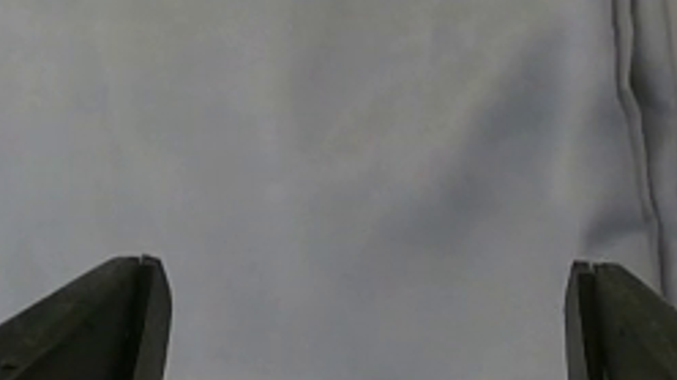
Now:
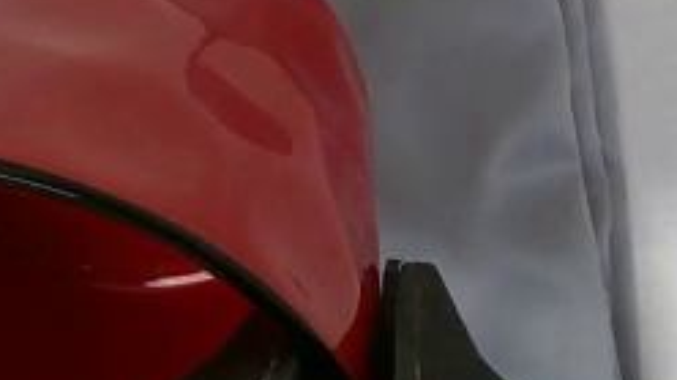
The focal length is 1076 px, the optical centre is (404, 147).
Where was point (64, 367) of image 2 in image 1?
out of view
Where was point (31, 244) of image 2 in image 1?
out of view
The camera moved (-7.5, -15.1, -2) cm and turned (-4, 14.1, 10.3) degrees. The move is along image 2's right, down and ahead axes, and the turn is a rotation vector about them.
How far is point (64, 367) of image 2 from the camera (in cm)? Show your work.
Same point in image 1: out of view, so can't triangulate
Depth by eye ≈ 16.7 cm
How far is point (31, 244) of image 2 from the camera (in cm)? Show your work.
Same point in image 1: out of view, so can't triangulate
Depth by eye ≈ 17.5 cm
